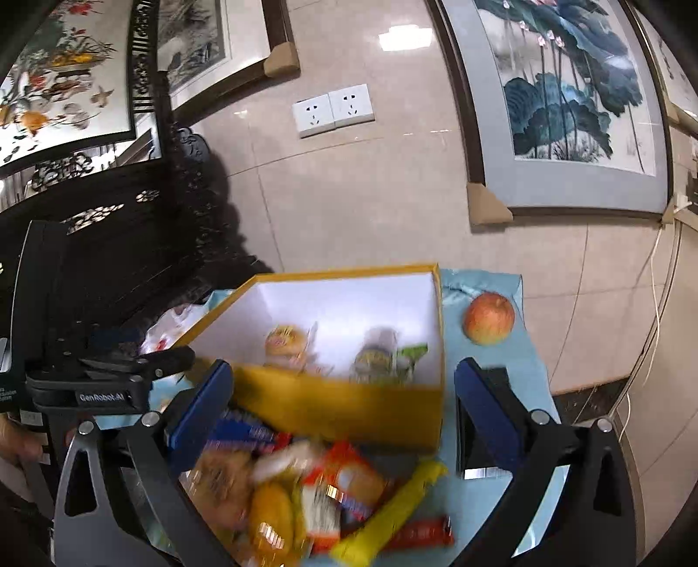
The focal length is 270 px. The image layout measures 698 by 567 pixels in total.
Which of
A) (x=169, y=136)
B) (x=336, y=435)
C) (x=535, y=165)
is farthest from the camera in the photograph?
(x=169, y=136)

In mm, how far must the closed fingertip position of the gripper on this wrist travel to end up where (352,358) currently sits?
289

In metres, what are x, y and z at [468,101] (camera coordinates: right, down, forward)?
(0.234, -0.354, 0.386)

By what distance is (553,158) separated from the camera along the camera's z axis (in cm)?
38.7

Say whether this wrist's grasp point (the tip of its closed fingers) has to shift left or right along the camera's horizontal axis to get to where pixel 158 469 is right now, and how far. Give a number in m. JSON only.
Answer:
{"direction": "left", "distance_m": 0.050}

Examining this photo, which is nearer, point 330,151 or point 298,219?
point 330,151

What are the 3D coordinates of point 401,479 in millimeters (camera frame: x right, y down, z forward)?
(55, 194, 213)

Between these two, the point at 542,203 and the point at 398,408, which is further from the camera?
the point at 542,203

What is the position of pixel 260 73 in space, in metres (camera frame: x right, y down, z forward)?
(-0.195, -0.483, 0.448)

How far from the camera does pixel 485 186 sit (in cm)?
45.5

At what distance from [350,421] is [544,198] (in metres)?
0.554

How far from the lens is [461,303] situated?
0.486 m

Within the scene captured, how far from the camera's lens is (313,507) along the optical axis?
17.9cm

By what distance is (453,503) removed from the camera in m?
0.175

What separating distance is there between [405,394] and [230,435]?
0.591 feet

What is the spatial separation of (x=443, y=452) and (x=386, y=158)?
0.530 metres

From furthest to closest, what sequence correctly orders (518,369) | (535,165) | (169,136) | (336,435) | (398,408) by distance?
(169,136) → (535,165) → (518,369) → (336,435) → (398,408)

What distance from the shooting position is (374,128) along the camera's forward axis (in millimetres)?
493

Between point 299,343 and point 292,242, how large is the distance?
316 millimetres

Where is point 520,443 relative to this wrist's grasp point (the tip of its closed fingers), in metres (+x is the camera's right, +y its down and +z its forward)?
(0.049, 0.009, -0.074)

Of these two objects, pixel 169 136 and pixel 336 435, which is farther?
pixel 169 136

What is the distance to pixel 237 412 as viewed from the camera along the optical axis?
0.271m

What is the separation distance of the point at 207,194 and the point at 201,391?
0.618 metres

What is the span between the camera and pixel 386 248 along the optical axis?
0.613 m

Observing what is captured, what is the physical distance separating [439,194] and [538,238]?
10.35 inches

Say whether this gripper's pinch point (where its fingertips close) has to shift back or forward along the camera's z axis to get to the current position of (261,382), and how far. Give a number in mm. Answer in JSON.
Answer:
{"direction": "forward", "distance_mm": 110}

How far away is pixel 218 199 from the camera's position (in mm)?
566
